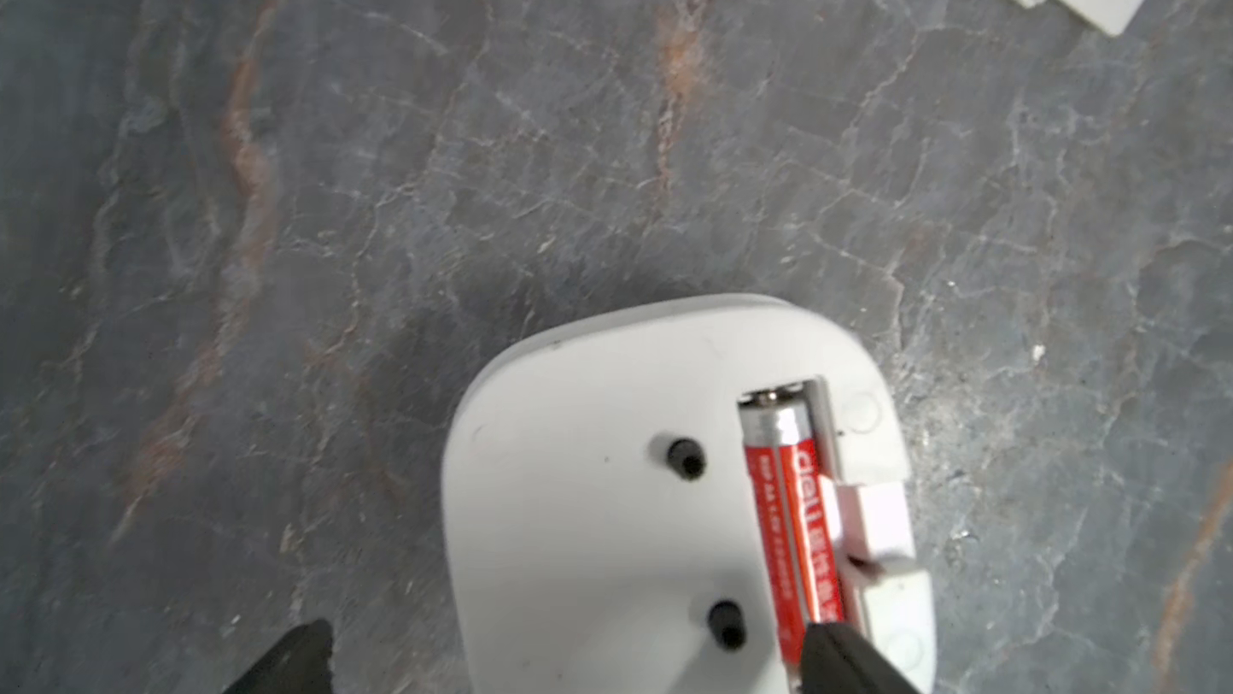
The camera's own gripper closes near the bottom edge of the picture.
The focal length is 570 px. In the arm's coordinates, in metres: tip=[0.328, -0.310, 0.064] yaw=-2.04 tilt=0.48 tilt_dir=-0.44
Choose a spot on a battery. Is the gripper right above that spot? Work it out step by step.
Battery: at (780, 440)
Going straight down, the gripper lands at: (558, 624)
Offset right in the picture ≈ 0.042 m
Offset up in the picture ≈ 0.032 m
Picture right, in the arm's axes = (cos(yaw), sin(yaw)) = (cos(-2.04), sin(-2.04)) = (-0.452, -0.892)
Picture up, in the arm's axes = (-sin(yaw), cos(yaw)) = (0.892, -0.452)
Move = offset right × picture right + offset up × picture up = 0.042 × (-0.452, -0.892) + 0.032 × (0.892, -0.452) = (0.010, -0.052) m
Goal = tip + move = (0.328, -0.310) + (0.010, -0.052) = (0.338, -0.362) m
Distance to move = √(0.010² + (-0.052)²) = 0.053 m
Lined up (within 0.02 m)? 0.053 ≥ 0.02, so no
